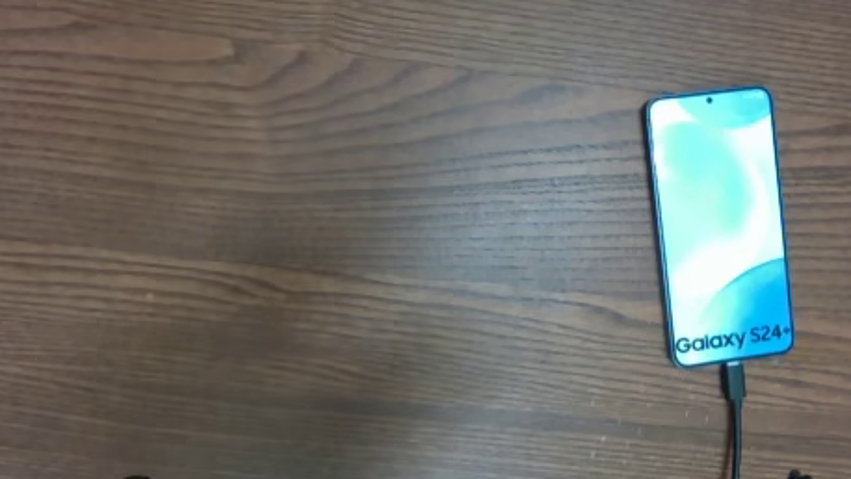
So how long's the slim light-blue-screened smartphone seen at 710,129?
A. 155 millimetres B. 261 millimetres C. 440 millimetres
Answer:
A
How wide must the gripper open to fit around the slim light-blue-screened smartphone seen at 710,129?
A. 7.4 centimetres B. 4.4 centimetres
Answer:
A
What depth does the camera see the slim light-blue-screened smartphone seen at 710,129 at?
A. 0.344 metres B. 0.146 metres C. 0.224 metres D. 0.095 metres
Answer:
A
